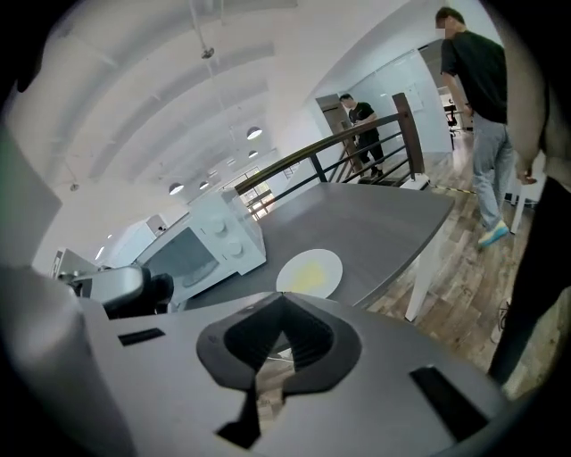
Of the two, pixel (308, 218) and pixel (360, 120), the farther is pixel (360, 120).
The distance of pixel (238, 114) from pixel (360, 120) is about 4.39 meters.
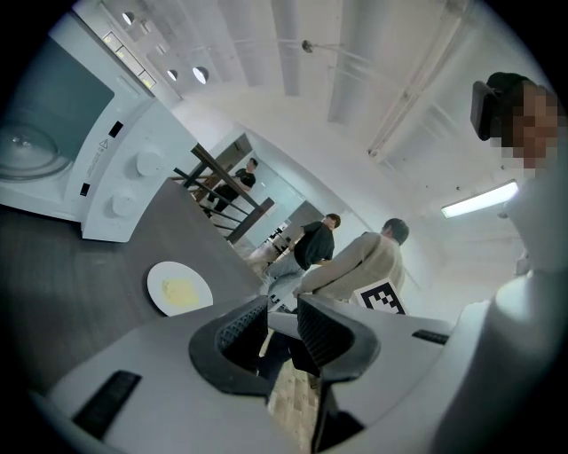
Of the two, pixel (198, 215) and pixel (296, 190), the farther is pixel (296, 190).
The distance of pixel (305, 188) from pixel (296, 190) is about 0.59 meters.
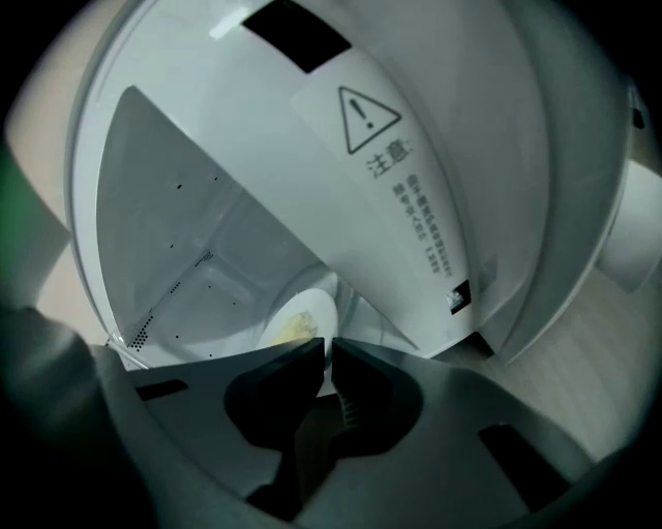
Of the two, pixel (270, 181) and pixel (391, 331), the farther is pixel (391, 331).
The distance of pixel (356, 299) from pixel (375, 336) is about 0.05 meters.
